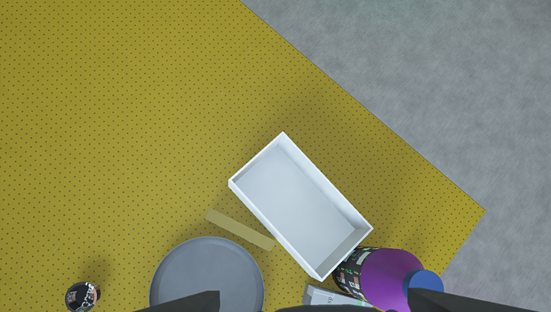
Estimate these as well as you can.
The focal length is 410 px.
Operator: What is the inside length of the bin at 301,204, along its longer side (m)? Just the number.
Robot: 0.149
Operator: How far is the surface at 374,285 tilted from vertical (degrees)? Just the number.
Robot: 24
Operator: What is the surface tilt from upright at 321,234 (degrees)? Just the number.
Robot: 90
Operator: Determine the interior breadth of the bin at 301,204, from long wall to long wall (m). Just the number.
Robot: 0.081
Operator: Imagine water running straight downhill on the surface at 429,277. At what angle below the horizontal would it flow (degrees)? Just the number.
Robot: 0
